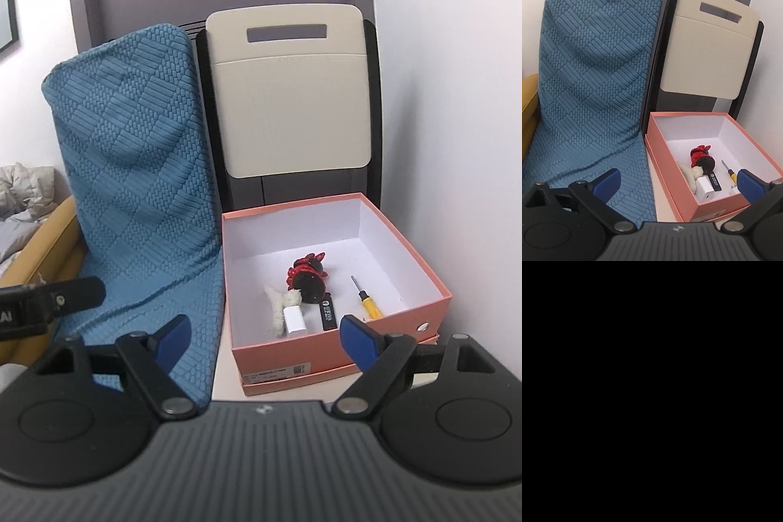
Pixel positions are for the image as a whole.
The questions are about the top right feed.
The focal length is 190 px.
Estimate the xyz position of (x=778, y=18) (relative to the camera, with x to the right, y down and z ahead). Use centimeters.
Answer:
(50.9, -48.2, 54.0)

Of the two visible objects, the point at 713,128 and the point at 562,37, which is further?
the point at 713,128

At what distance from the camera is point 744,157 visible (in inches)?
23.05

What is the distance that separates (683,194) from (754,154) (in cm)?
32.0

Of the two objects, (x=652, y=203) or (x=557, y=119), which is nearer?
(x=652, y=203)

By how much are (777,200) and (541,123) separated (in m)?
0.643

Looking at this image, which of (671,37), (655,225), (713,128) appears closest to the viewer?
(655,225)

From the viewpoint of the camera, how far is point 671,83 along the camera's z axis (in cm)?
56.6

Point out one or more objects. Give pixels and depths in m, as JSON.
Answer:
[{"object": "yellow screwdriver", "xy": [732, 174], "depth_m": 0.548}, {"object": "open salmon-pink box", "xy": [738, 149], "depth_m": 0.620}, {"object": "white charger", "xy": [704, 186], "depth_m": 0.445}, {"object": "beige folded chair", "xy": [709, 53], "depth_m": 0.531}, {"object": "blue textured cushion", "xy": [592, 83], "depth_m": 0.540}]

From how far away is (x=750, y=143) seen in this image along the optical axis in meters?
0.555

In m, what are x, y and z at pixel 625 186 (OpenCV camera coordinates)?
(-0.075, 0.149, 0.481)

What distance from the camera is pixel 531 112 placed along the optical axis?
18.75 inches

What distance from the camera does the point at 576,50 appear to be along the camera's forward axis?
0.471m

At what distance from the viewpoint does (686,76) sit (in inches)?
22.10

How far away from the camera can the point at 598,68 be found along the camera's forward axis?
1.711ft

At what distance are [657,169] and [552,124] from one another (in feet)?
1.216

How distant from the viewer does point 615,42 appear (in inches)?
18.92

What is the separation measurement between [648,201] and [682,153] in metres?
0.236
